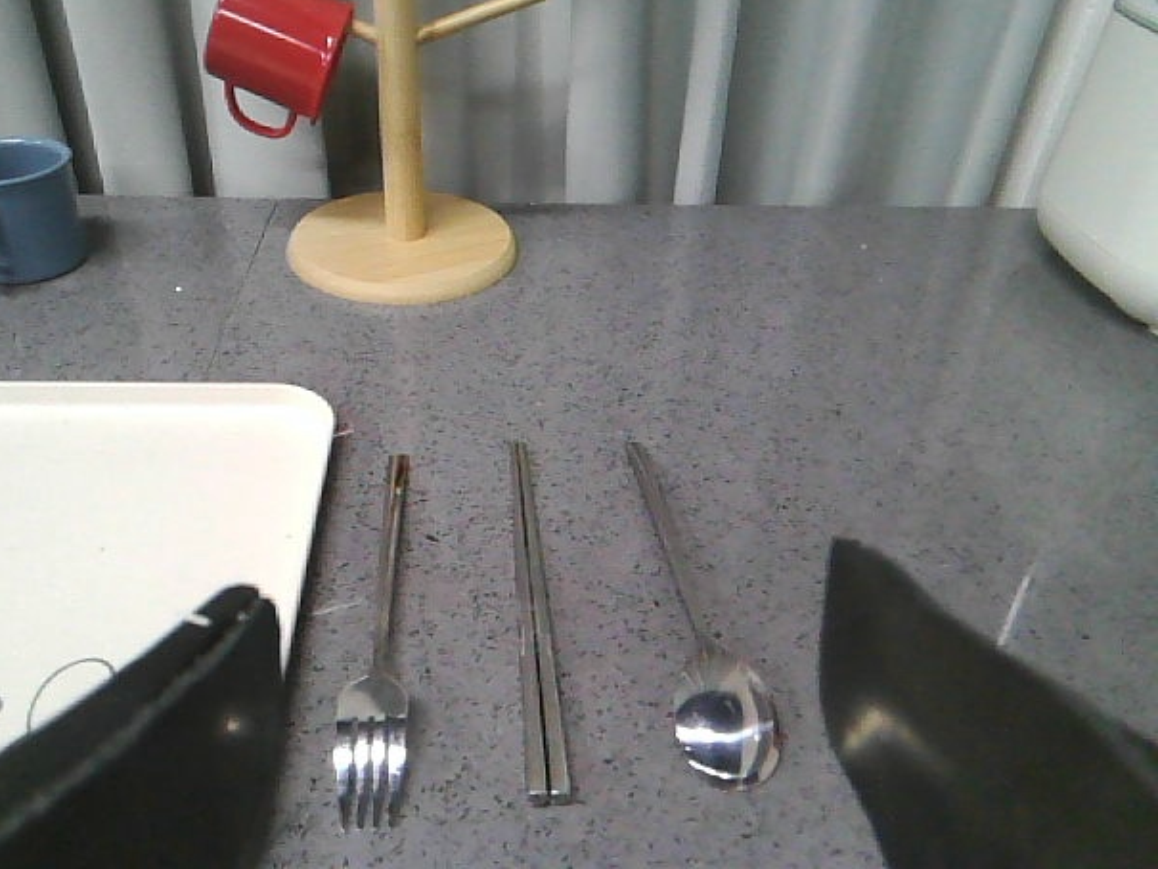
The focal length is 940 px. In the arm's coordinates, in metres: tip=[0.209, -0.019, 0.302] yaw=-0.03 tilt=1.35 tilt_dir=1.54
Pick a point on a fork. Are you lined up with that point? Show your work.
Fork: pixel (374, 705)
Where the gripper would land, going straight down: below the picture
Error right in the picture ~ -0.064 m
Error up in the picture ~ 0.132 m
Picture right, in the arm's axes = (cos(yaw), sin(yaw)) = (cos(-0.03), sin(-0.03)) = (1.000, -0.030)
Picture up, in the arm's axes = (-sin(yaw), cos(yaw)) = (0.030, 1.000)
Move = error right * picture right + error up * picture up = -0.064 * (1.000, -0.030) + 0.132 * (0.030, 1.000) = (-0.060, 0.134) m
Target = tip + move = (0.209, -0.019) + (-0.060, 0.134) = (0.149, 0.115) m
Length of the move = sqrt((-0.060)**2 + 0.134**2) = 0.147 m
Lined up (within 0.02 m)? 0.147 >= 0.02, so no
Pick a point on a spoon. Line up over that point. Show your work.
Spoon: pixel (726, 724)
Where the gripper would land, going straight down: below the picture
Error right in the picture ~ 0.058 m
Error up in the picture ~ 0.134 m
Picture right, in the arm's axes = (cos(yaw), sin(yaw)) = (cos(-0.03), sin(-0.03)) = (1.000, -0.030)
Picture up, in the arm's axes = (-sin(yaw), cos(yaw)) = (0.030, 1.000)
Move = error right * picture right + error up * picture up = 0.058 * (1.000, -0.030) + 0.134 * (0.030, 1.000) = (0.062, 0.132) m
Target = tip + move = (0.209, -0.019) + (0.062, 0.132) = (0.271, 0.113) m
Length of the move = sqrt(0.062**2 + 0.132**2) = 0.146 m
Already lined up (within 0.02 m)? 0.146 >= 0.02, so no
